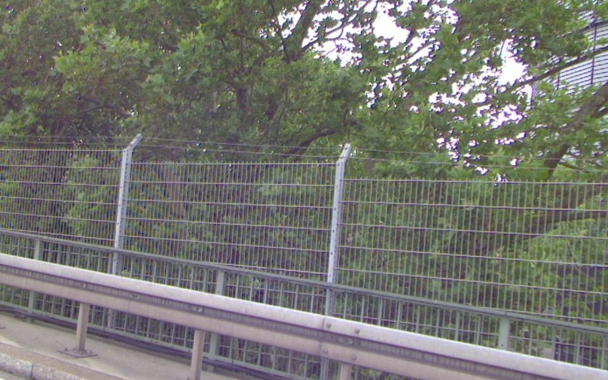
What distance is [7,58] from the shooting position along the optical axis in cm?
1125

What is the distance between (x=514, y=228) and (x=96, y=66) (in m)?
5.86

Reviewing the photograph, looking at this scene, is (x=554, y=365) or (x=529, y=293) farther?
(x=529, y=293)

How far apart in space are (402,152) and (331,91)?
1031 millimetres

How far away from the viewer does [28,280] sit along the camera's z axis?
19.4 feet

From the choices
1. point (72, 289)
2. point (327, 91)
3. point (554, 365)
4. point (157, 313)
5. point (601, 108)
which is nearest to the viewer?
point (554, 365)

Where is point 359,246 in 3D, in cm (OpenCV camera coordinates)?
(56, 58, 673)

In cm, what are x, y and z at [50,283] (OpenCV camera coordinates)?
(-251, 89, 581)

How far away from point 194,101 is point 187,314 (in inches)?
147

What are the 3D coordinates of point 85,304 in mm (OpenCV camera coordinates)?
(-2092, 1055, 5658)

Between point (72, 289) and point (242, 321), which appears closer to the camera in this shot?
point (242, 321)

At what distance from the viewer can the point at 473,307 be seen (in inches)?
242

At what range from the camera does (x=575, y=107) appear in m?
8.24

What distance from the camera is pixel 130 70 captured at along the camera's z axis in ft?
25.1

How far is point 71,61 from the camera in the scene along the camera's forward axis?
26.3ft

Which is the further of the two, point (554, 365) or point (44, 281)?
point (44, 281)

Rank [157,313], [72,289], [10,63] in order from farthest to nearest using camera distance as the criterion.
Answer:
1. [10,63]
2. [72,289]
3. [157,313]

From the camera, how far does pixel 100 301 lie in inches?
219

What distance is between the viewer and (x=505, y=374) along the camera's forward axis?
437 centimetres

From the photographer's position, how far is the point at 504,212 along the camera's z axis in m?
6.67

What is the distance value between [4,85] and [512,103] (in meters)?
8.98

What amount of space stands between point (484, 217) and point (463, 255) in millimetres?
569

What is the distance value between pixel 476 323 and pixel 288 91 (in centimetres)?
399
